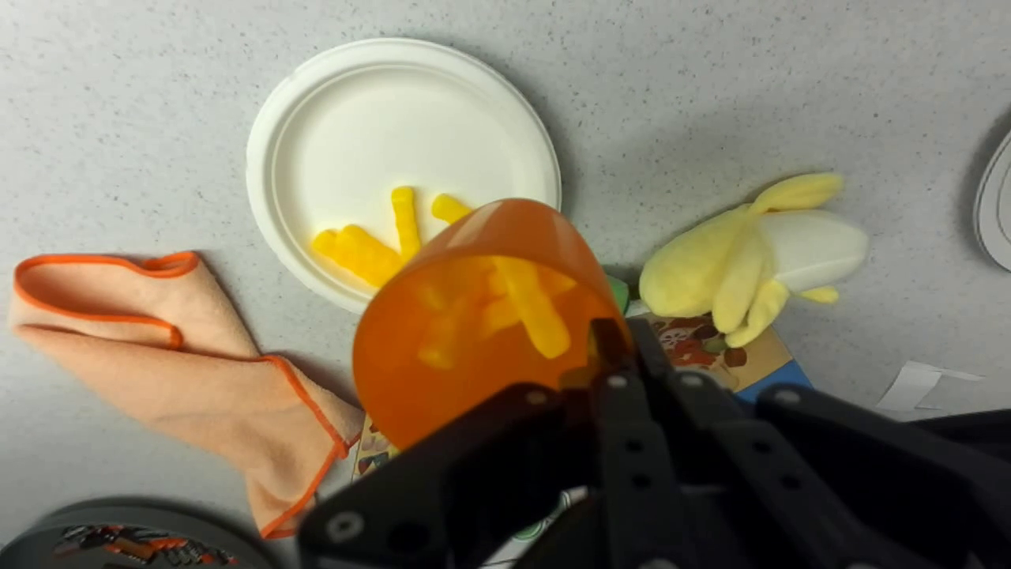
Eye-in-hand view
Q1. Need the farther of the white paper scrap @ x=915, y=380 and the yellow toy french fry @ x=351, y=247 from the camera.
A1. the white paper scrap

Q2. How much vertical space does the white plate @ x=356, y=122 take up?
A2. about 0.8 inches

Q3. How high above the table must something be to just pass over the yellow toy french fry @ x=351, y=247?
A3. about 0.6 inches

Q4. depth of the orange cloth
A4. about 15.3 inches

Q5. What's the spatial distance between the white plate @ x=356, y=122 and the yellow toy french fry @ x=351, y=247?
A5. about 3.0 inches

